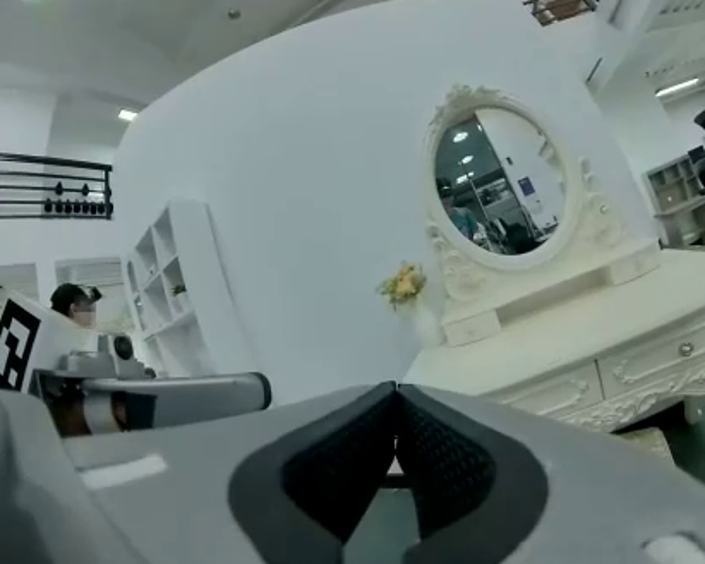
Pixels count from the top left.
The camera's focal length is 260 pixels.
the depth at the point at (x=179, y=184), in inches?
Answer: Estimated at 65.2 inches.
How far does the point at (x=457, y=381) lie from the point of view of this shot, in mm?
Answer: Around 568 millimeters.
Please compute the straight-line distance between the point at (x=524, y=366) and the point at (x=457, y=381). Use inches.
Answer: It's about 6.3 inches.
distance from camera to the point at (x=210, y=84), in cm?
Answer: Looks like 147.5 centimeters.
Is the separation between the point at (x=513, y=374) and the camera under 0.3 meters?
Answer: No
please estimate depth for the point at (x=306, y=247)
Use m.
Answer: Approximately 1.182 meters.
